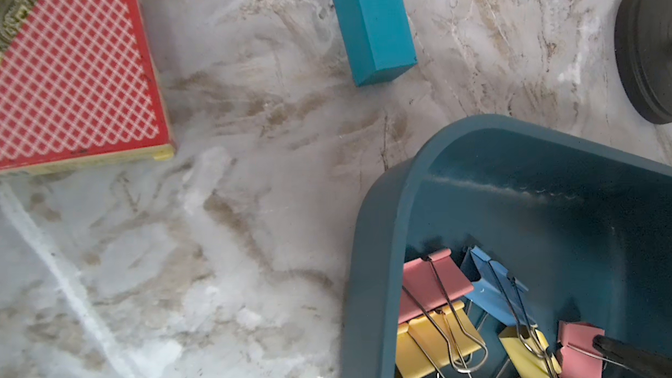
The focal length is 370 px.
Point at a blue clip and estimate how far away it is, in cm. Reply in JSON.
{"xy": [496, 293], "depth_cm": 21.8}
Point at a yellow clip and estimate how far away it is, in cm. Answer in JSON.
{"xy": [413, 364], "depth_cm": 18.5}
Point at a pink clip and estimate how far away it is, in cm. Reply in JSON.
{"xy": [420, 279], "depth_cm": 19.4}
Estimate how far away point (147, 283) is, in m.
0.150
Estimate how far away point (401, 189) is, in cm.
13.0
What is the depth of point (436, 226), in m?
0.209
